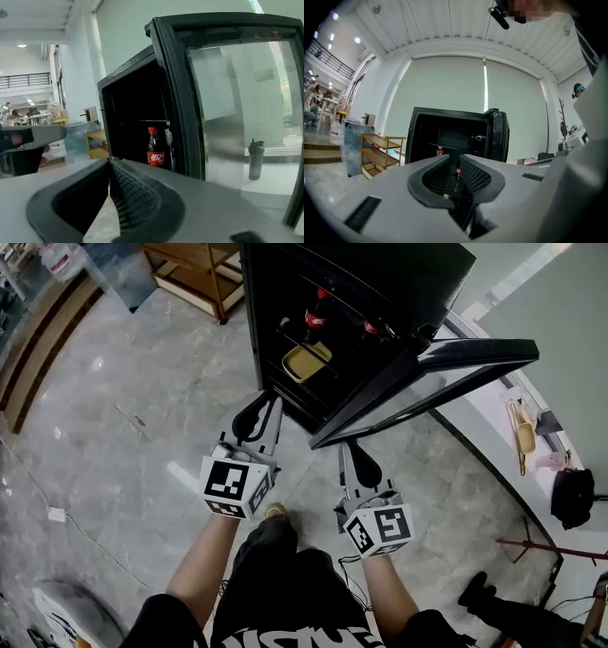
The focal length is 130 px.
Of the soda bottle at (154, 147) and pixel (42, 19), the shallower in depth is the soda bottle at (154, 147).
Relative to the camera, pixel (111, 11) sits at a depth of 127.0 centimetres.
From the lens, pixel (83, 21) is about 144.5 centimetres away.
